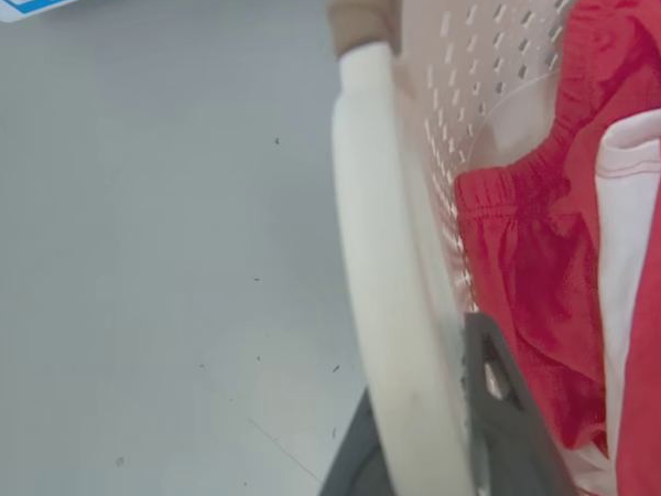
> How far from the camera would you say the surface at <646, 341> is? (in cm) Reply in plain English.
From where the picture was taken, the surface at <646, 341> is about 13.8 cm away.
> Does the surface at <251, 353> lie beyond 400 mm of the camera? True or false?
false
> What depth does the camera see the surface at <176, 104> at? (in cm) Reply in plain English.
The range from the camera to the surface at <176, 104> is 29.7 cm.
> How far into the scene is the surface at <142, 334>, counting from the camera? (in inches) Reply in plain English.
The distance between the lens and the surface at <142, 334> is 11.9 in.
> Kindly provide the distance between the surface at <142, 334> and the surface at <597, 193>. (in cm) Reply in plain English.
Going straight from the surface at <142, 334> to the surface at <597, 193> covers 24.0 cm.
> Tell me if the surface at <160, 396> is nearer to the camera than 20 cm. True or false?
false
